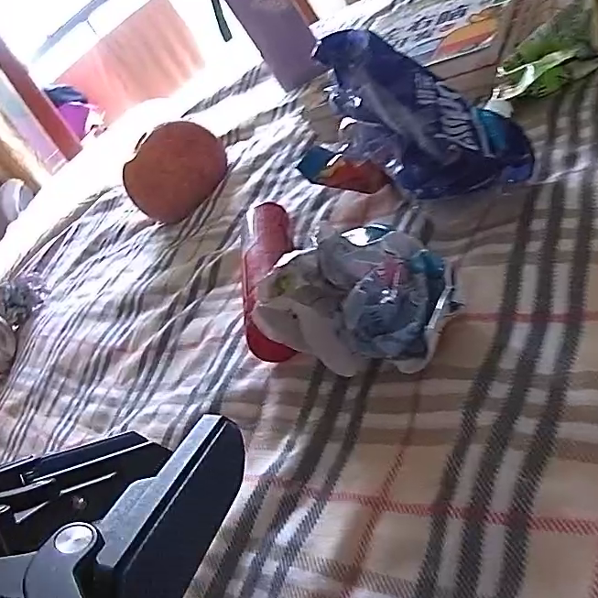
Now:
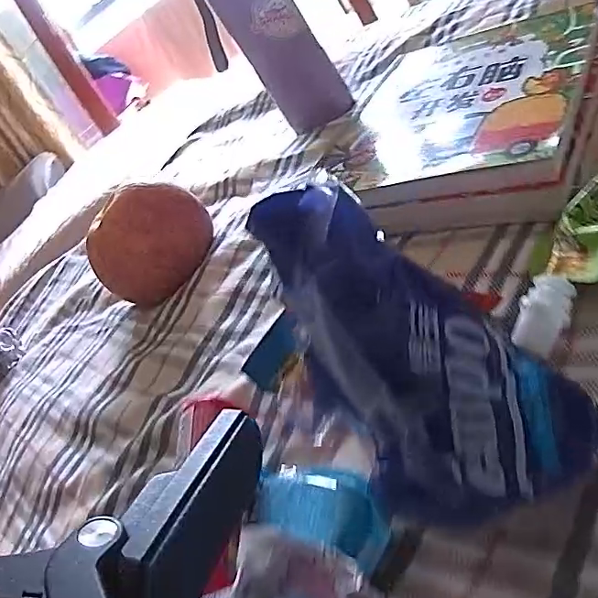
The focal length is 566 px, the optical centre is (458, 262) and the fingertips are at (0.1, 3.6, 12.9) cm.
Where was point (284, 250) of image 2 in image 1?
[335, 59]
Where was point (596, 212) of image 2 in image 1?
[519, 63]
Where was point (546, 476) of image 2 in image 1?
[499, 150]
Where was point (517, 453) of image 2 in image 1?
[482, 140]
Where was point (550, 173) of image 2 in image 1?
[489, 60]
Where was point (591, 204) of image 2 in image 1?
[516, 60]
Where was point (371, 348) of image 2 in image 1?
[398, 95]
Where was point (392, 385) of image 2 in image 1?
[409, 108]
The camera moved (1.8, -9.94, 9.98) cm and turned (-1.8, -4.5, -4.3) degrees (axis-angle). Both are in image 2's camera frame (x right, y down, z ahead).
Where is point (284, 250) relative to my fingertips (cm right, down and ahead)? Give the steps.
In image 1: (335, 59)
Lens distortion: too large to triangulate
Depth ≈ 14.2 cm
Right of the camera = (x - centre x) × depth / focal length = (284 - 458) × 14.2 / 566 = -4.4 cm
Down from the camera = (y - centre y) × depth / focal length = (250 - 262) × 14.2 / 566 = -0.3 cm
From the fingertips = (right, down, depth) - fingertips = (-4.4, -0.3, 14.2) - (0.1, 3.6, 12.9) = (-4.5, -3.9, 1.3) cm
If I closed now, would that point be between the fingertips? no
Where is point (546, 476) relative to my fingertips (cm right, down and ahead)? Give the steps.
In image 1: (499, 150)
Lens distortion: large, but it mostly cancels out here
Without the rotation = (499, 150) rotated by (1.8, 4.5, 4.3) degrees = (554, 135)
Disparity in y = 135 - 476 = -341 px
Pixels from centre = 135 - 262 = -127 px
Depth = (focal length × move down - pixels from centre × move ahead) / disparity = (566 × (-9.94) - (-127) × 9.98) / (-341) = (-5626.04 - (-1267.46)) / (-341) = -4358.58 / (-341) = 12.8 cm
Right of the camera ≈ 2.1 cm
Down from the camera ≈ 5.1 cm
From the fingertips = (right, down, depth) - fingertips = (2.1, 5.1, 12.8) - (0.1, 3.6, 12.9) = (2.0, 1.5, -0.1) cm
If I closed now, would that point be between the fingertips? maybe
